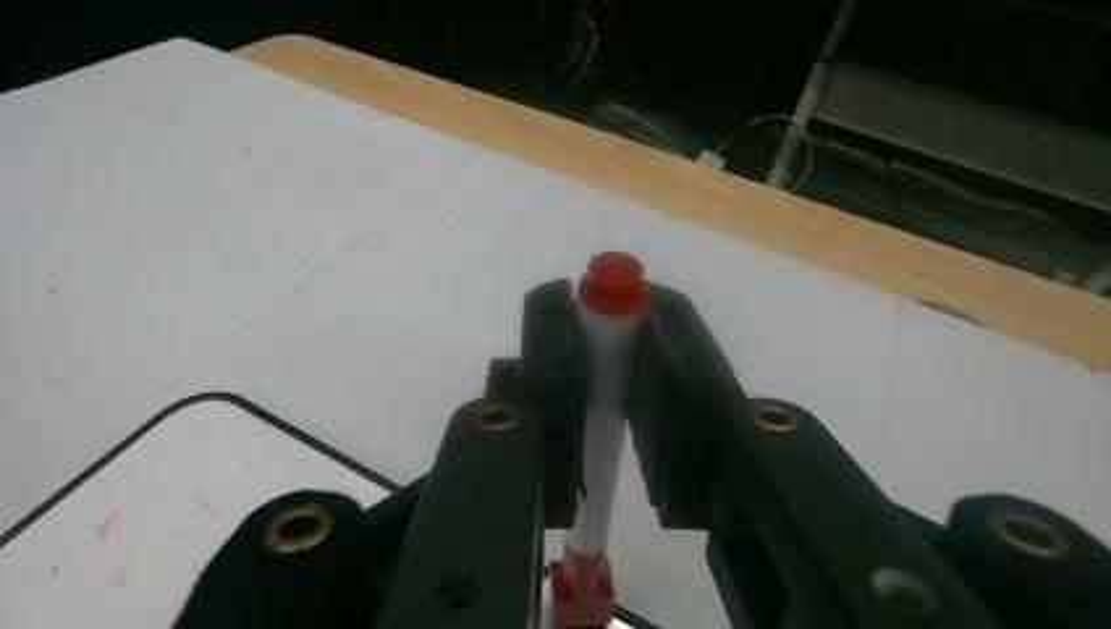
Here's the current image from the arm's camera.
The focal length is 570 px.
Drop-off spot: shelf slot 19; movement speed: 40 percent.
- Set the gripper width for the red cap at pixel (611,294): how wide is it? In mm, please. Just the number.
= 10
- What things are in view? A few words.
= Gripper, marker, red block, white board, table, cables
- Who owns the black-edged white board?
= I can't tell from the photo who owns it.
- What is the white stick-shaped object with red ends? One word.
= Marker
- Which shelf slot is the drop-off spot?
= The drop-off spot is shelf slot 19.
